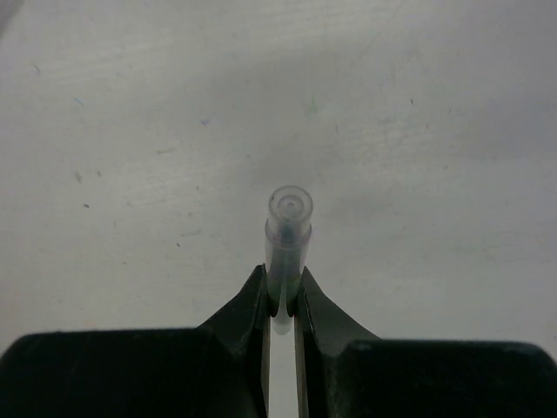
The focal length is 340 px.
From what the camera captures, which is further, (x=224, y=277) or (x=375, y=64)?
(x=224, y=277)

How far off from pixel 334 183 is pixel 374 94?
56 mm

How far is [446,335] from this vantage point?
0.26 metres

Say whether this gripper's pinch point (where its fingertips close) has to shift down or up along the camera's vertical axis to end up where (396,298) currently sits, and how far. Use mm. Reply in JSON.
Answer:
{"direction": "down", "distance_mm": 43}

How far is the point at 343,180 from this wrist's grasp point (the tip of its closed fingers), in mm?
82

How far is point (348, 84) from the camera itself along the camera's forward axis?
0.616ft

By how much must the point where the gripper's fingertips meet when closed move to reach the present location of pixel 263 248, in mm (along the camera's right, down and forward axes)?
(-14, 6, 88)

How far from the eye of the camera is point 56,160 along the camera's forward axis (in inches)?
8.69

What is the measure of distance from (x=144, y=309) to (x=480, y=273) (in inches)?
9.87

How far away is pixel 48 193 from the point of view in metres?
0.23

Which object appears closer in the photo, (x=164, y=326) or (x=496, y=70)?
(x=496, y=70)

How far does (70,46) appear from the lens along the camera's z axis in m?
0.19

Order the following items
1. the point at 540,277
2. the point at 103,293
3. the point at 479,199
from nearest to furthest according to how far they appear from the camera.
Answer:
the point at 479,199 < the point at 540,277 < the point at 103,293

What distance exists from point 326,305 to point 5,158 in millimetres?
241

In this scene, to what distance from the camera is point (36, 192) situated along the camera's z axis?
232mm

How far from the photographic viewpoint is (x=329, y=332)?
76 millimetres

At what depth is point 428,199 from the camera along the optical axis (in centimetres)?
21.3

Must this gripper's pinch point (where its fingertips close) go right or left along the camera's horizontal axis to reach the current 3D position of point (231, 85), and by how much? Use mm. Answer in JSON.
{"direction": "left", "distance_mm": 29}

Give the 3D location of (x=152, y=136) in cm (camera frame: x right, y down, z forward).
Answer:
(-8.1, -4.8, 20.9)

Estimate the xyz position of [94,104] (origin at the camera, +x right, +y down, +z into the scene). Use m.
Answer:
(-0.114, -0.066, 0.203)

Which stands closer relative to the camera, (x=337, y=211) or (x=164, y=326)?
(x=337, y=211)

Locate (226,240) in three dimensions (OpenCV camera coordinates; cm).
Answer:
(-4.1, 1.8, 23.7)

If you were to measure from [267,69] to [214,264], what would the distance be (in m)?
0.14

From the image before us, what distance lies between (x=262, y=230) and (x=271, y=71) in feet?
0.33

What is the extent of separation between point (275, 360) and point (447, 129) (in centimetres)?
21.6

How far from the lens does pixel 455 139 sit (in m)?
0.20

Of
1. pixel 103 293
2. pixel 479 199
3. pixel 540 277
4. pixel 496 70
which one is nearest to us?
pixel 496 70
